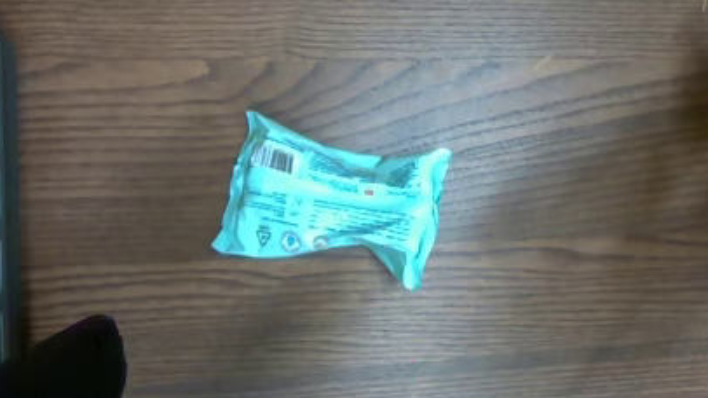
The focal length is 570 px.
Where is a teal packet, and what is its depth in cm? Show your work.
Position in the image: (319, 198)
Edge pixels: (232, 181), (437, 221)
Apparent size = √((437 − 232)² + (221 − 181)²) = 209 px
Actual size ≈ 12.3 cm
Depth = focal length × actual size ÷ apparent size = 570 × 12.3 ÷ 209 = 33.5 cm
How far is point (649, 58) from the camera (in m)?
0.399
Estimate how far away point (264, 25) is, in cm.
35.8
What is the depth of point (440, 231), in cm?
36.6
